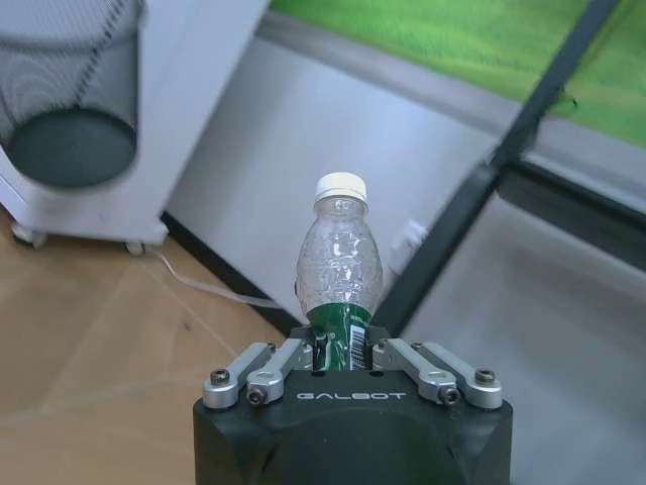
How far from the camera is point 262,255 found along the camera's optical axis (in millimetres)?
1112

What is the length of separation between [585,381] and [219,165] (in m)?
1.074

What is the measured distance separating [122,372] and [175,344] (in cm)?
14.7

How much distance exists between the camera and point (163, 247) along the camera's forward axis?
1.174 meters

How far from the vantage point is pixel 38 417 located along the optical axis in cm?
48.1

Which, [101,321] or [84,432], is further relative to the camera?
[101,321]

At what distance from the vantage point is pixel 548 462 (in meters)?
0.753

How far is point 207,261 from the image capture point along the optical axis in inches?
47.28

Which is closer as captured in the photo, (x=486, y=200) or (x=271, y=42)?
(x=486, y=200)

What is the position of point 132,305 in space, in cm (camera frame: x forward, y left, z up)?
(81.3, 38.1, -12.3)

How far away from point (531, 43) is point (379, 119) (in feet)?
1.201

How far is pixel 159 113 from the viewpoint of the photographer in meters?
0.827

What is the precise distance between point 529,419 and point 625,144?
0.573 metres

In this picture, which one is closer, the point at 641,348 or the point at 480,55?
the point at 641,348

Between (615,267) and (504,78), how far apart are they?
460 mm

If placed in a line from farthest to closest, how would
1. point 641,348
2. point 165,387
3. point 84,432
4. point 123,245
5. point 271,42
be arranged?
point 271,42, point 123,245, point 641,348, point 165,387, point 84,432

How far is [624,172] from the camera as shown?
75.5 cm

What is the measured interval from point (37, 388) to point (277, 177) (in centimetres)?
75.7

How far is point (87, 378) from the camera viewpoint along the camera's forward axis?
0.576 m

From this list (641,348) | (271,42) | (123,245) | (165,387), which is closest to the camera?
(165,387)

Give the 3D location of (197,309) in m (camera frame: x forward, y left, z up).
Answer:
(0.938, 0.284, -0.152)

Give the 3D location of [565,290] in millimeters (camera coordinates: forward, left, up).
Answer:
(772, -494, -88)

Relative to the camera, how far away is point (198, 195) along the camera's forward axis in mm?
1253
